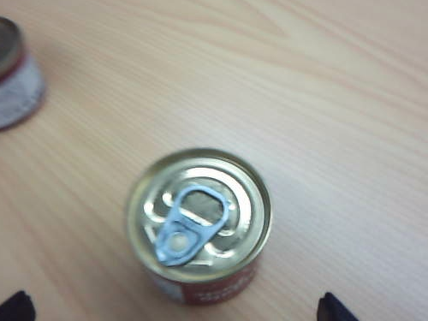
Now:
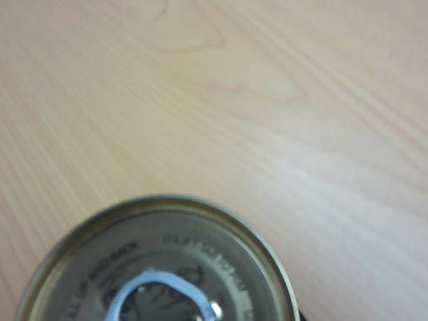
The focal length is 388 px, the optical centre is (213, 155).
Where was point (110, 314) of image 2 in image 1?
moved
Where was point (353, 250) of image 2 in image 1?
[128, 20]
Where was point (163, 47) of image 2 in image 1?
out of view
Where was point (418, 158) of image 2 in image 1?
out of view
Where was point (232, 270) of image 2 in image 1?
moved
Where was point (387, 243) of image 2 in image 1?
[150, 13]
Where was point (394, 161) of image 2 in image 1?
out of view
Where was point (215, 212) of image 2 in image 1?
moved
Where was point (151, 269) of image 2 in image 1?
moved
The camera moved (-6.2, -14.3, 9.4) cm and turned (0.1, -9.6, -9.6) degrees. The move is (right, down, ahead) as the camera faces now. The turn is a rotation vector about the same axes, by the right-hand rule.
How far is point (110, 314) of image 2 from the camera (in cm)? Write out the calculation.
Match in image 1: it moved, so can't triangulate
Depth by eye ≈ 8.0 cm
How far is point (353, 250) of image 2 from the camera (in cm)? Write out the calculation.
Match in image 1: (128, 20)
Lens distortion: small
Without the rotation = (128, 20) rotated by (-0.1, 9.6, 9.6) degrees = (217, 16)
Disparity in y = 16 - 250 = -234 px
Pixels from centre = 16 - 155 = -139 px
Depth = (focal length × move down - pixels from centre × move ahead) / disparity = (388 × (-14.3) - (-139) × 9.4) / (-234) = (-5548.4 - (-1306.6)) / (-234) = -4241.8 / (-234) = 18.1 cm
